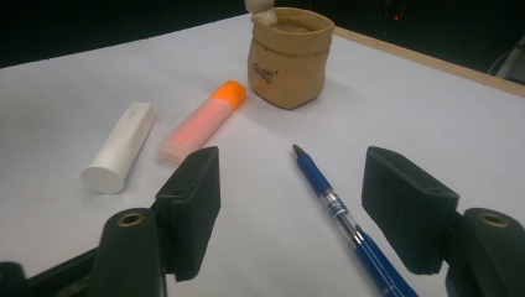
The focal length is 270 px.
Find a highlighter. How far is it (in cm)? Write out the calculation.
Location: (201, 120)
Opposite edges: (193, 112), (213, 133)
Size in the image = √((213 − 193)² + (133 − 112)²) = 29 px
Actual size ≈ 2.7 cm
Distance from the camera = focal length × actual size / size in the image = 270 × 2.7 / 29 = 25.1 cm
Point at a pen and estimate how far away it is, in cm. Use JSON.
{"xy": [347, 223], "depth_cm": 17.0}
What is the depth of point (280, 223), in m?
0.18
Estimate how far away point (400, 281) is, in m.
0.14
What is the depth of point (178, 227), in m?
0.07
